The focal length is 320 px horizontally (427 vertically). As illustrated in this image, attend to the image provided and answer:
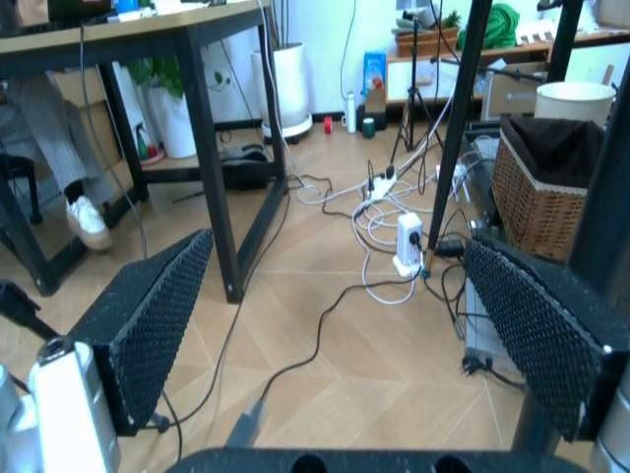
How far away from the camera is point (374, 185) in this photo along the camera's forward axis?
1.628m

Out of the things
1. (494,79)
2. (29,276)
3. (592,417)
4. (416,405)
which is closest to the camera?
(592,417)

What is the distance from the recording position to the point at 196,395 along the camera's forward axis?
0.910 meters

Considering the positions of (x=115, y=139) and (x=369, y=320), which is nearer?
(x=369, y=320)

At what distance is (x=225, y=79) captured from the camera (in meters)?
2.283

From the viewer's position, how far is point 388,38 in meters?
2.313

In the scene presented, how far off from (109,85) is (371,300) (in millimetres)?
1539

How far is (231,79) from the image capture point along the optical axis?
2515 millimetres

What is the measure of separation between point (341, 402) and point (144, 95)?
2.211 m

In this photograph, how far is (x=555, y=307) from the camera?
0.076 metres

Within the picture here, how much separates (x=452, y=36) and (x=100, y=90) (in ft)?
7.840

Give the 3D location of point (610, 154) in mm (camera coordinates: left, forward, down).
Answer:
(-255, 273, -54)

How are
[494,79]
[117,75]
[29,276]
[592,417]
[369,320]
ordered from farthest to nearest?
[117,75] → [494,79] → [29,276] → [369,320] → [592,417]

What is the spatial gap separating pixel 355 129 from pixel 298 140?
1.403ft

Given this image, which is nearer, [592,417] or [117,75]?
[592,417]

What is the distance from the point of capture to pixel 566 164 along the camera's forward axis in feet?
3.858

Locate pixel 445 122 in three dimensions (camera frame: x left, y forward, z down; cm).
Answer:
(-89.3, 216.1, -59.1)

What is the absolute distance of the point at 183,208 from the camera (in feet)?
5.784

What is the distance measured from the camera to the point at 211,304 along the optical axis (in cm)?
117.7

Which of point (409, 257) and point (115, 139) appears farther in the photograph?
point (115, 139)

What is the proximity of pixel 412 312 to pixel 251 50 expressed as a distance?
207.5 centimetres

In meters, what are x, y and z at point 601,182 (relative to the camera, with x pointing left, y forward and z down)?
(-0.258, 0.284, -0.037)

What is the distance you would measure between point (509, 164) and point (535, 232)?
224 mm
